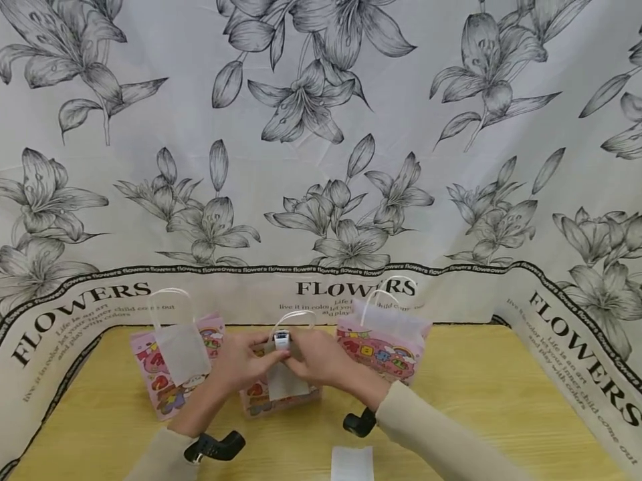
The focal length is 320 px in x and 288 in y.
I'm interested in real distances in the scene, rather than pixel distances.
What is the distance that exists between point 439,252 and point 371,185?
23.6 centimetres

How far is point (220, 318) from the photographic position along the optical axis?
560 millimetres

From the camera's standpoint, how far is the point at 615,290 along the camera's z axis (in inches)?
22.59

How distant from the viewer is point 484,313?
0.83 metres

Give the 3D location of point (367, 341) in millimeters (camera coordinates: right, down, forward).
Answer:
(81, 194, 559)

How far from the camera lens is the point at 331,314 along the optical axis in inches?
30.59

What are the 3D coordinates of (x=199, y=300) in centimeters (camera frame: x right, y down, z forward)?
(-28.5, 15.6, 74.7)

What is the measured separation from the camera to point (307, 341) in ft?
1.62

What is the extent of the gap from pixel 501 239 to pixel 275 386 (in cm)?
55.5

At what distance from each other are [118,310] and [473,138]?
83.7 cm

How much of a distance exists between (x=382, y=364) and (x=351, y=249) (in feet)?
0.82

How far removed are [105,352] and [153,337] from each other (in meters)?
0.30

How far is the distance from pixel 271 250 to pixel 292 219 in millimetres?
92

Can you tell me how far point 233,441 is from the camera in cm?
42.3

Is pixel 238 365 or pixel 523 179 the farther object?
pixel 523 179

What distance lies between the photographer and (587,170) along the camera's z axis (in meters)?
0.60

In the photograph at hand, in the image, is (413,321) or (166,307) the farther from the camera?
(166,307)

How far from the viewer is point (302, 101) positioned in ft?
1.66

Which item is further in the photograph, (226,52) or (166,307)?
(166,307)

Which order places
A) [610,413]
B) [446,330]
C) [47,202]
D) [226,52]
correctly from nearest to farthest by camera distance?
[226,52] → [47,202] → [610,413] → [446,330]

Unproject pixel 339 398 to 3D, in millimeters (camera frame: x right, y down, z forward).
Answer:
(35, 334, 616)

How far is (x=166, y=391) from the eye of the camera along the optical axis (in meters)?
0.56

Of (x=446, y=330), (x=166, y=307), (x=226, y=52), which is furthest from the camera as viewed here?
(x=446, y=330)
